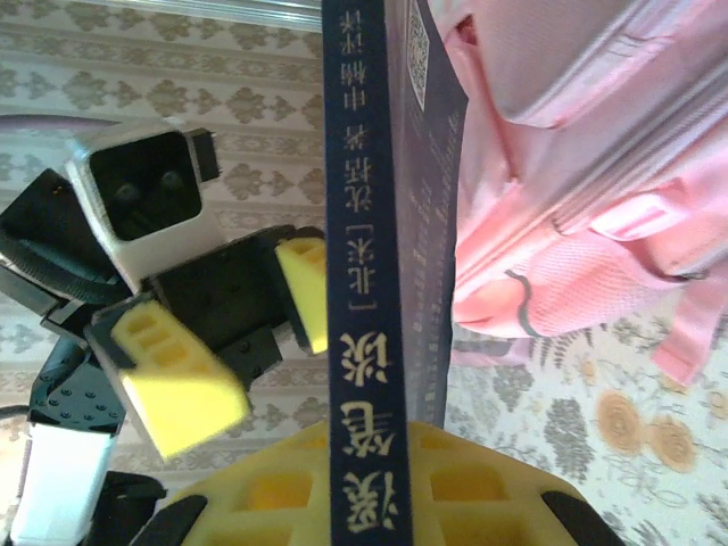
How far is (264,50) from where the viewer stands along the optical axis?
82.0cm

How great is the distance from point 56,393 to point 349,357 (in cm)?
28.2

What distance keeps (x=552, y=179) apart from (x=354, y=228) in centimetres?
19.3

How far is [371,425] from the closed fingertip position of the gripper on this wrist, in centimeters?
3.9

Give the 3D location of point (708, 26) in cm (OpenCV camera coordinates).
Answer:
(11.9, -8.6, 15.3)

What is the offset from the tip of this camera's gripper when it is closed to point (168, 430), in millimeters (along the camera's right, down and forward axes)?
(-65, 15, 47)

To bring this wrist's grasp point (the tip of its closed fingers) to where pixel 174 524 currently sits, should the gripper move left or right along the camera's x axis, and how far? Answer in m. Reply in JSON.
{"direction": "left", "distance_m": 0.026}

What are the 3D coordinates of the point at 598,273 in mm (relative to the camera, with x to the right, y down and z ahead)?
(127, 1, 243)

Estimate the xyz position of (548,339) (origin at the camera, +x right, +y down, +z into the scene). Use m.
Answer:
(0.153, 0.056, 0.373)

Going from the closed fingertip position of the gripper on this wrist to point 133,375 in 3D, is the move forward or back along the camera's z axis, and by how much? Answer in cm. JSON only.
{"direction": "forward", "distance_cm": 4.4}

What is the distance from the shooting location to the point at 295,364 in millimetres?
803

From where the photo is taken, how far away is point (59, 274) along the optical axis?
0.754 feet

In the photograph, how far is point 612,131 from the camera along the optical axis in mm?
193

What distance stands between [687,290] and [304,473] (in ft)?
0.836

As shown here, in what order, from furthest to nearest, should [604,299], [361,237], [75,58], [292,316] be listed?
[75,58], [604,299], [292,316], [361,237]

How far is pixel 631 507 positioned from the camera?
0.282 meters

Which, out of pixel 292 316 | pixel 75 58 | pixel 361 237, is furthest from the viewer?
pixel 75 58

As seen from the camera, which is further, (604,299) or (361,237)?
(604,299)

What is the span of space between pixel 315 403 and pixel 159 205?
0.676m

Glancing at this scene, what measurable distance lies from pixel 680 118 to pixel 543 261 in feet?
0.368

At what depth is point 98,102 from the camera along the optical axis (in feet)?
2.495

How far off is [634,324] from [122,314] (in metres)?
0.290

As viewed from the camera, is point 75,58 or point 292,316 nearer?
point 292,316

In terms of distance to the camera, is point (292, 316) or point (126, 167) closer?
point (126, 167)

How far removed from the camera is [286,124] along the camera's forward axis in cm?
82.3

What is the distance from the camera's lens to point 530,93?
199mm

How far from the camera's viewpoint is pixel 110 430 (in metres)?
0.296
